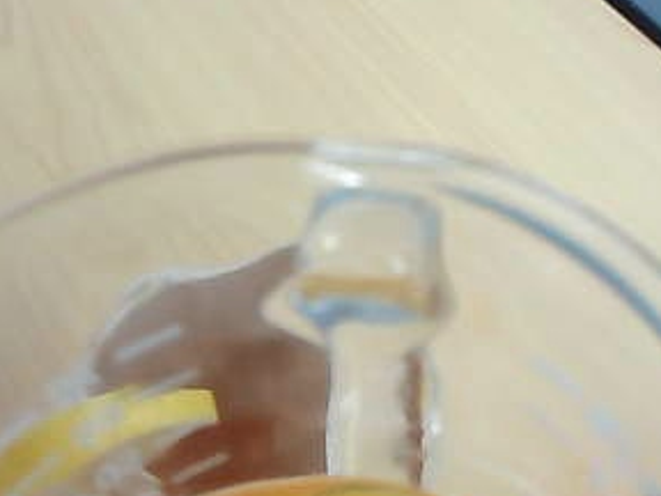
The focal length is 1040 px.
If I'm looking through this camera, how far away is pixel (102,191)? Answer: Roughly 465 millimetres
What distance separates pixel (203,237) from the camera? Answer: Roughly 456 millimetres
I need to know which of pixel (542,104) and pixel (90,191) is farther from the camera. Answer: Pixel (542,104)
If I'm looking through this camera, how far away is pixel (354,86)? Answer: Roughly 551 millimetres
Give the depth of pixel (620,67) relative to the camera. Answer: Roughly 614 millimetres
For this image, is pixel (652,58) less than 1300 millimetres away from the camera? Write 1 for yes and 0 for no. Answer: 1
